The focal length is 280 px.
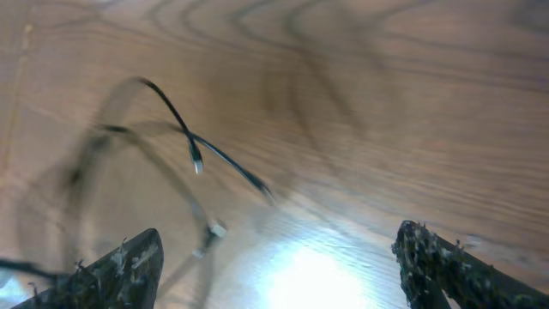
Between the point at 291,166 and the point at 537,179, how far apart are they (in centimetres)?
23.8

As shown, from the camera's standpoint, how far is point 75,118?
0.62 m

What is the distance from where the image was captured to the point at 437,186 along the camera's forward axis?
278mm

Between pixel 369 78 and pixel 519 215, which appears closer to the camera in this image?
pixel 519 215

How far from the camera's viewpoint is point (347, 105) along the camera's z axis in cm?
32.6

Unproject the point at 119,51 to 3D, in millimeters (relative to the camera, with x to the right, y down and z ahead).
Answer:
(-304, -202, 552)

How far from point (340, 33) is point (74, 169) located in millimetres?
620

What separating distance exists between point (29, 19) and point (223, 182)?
31.75 inches

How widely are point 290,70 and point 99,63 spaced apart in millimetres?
457

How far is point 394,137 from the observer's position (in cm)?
30.0

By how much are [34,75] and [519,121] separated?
99.6cm

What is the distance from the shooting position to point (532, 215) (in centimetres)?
24.2

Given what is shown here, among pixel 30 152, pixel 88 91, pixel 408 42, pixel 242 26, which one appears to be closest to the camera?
pixel 408 42

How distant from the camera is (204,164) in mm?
428

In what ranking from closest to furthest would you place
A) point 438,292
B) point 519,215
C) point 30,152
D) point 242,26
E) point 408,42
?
point 438,292 < point 519,215 < point 408,42 < point 242,26 < point 30,152

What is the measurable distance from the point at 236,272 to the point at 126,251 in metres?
0.34

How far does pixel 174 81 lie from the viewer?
0.47 metres

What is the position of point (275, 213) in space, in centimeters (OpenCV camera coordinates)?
(0.5, 7.9, 36.5)

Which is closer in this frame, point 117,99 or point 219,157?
point 219,157

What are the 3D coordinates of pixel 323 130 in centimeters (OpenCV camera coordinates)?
(6.3, -2.7, 33.9)

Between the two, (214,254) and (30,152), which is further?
(30,152)

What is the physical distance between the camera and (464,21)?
0.27 m

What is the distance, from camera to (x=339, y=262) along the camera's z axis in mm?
322
